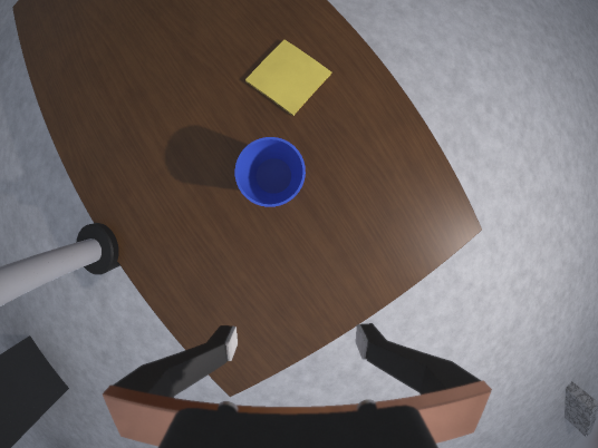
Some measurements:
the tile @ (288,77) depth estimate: 15.2 inches
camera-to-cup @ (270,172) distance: 16.0 inches
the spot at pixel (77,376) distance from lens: 45.4 inches
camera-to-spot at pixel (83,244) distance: 13.9 inches
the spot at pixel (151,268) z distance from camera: 16.5 inches
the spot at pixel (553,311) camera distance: 48.1 inches
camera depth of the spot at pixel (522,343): 48.4 inches
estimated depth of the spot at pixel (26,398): 32.5 inches
